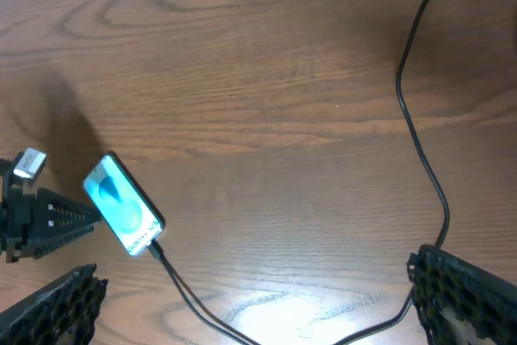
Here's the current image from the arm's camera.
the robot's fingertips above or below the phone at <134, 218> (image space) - below
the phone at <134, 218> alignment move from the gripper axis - left by 16 cm; down by 18 cm
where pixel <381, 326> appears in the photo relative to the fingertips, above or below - below
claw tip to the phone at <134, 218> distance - 39 cm
